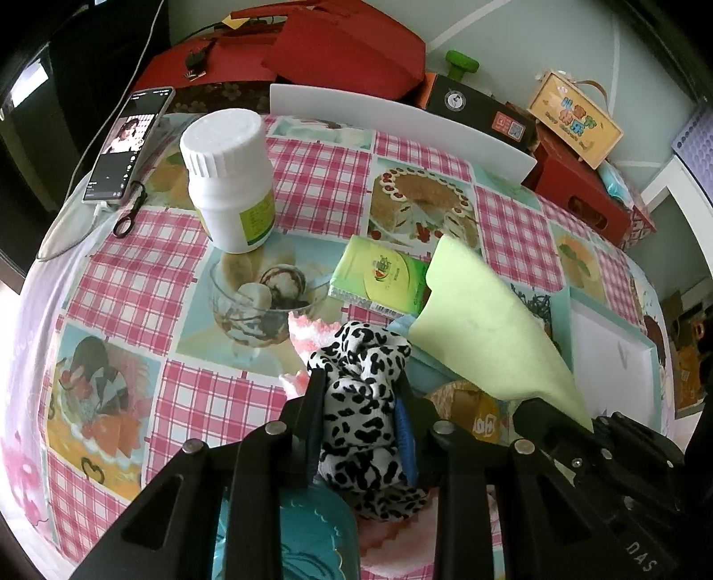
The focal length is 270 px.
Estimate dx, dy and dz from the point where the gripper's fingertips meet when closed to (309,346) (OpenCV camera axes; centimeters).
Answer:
(-2.6, -1.2, 2.2)

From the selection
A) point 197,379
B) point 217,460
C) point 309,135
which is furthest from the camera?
point 309,135

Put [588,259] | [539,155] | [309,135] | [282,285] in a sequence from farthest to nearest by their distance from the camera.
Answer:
[539,155] > [588,259] > [309,135] > [282,285]

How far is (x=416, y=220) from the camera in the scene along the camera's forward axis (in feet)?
0.801

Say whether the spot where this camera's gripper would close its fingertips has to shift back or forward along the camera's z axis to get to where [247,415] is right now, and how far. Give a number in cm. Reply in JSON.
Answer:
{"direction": "forward", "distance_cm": 2.6}

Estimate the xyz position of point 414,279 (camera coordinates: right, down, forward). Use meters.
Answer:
(0.042, -0.019, 0.191)

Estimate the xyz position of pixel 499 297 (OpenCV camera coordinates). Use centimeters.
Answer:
(7.2, -0.5, 12.4)

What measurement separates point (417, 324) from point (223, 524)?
140mm

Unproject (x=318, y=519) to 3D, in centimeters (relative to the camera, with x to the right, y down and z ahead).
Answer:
(-1.2, 7.1, 7.1)

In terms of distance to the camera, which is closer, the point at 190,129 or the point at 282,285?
the point at 190,129

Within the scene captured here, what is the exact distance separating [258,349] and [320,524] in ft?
0.414

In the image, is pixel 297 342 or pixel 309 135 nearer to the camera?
pixel 297 342

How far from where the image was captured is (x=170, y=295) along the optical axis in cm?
17.5

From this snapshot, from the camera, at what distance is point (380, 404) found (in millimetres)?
96

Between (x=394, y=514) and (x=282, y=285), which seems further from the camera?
(x=282, y=285)

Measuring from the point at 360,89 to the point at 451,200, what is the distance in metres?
0.200

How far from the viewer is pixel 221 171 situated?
0.121 m

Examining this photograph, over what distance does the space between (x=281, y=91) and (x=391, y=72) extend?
0.152 meters

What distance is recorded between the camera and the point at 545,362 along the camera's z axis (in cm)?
10.0

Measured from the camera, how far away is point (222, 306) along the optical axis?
183 mm

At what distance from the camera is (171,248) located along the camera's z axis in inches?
7.47

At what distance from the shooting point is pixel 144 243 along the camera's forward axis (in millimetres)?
185

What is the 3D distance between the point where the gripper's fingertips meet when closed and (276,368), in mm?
67

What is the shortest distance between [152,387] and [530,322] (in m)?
0.235

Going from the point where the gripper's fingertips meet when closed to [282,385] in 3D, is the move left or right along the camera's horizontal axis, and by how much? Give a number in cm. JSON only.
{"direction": "left", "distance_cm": 4.6}

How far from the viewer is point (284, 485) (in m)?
0.065

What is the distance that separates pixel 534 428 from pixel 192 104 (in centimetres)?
69.2
